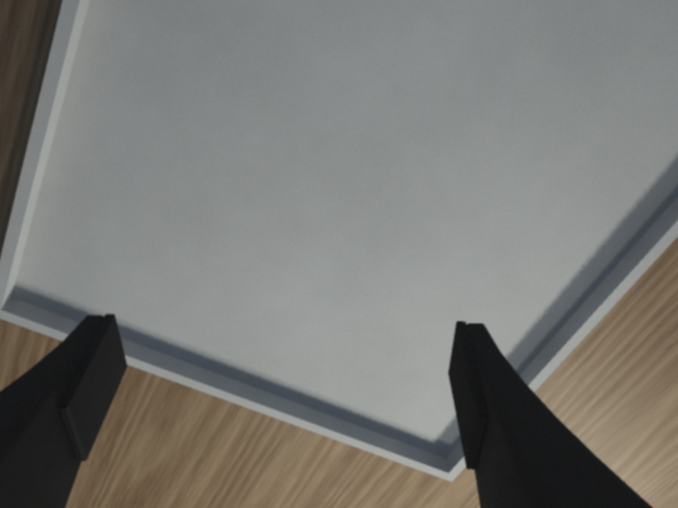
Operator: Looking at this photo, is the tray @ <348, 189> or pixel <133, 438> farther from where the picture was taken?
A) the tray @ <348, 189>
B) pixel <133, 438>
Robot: B
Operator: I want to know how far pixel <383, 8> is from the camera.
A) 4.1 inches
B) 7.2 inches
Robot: B
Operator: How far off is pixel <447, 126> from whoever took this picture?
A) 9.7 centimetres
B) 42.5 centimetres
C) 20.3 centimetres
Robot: C
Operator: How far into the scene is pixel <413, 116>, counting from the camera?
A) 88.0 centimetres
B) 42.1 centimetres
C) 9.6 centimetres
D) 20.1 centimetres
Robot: D
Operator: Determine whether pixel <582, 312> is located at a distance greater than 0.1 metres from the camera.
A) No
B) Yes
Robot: B
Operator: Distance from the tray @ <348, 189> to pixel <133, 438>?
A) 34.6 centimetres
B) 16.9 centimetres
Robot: B
